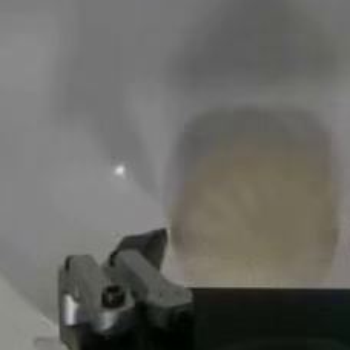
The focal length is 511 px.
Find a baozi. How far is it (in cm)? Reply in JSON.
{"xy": [254, 198], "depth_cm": 25.6}
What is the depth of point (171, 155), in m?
0.252
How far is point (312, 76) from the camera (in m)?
0.255
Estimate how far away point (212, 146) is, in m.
0.253
